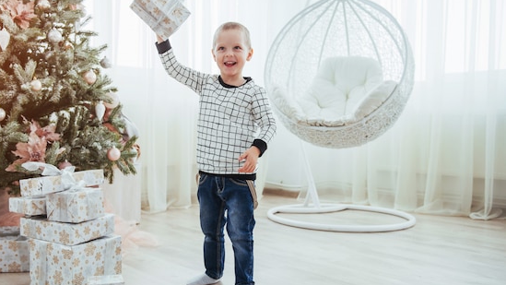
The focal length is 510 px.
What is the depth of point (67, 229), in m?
1.569
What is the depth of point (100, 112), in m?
2.104
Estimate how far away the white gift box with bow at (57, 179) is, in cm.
159.8
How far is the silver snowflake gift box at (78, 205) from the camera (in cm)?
155.1
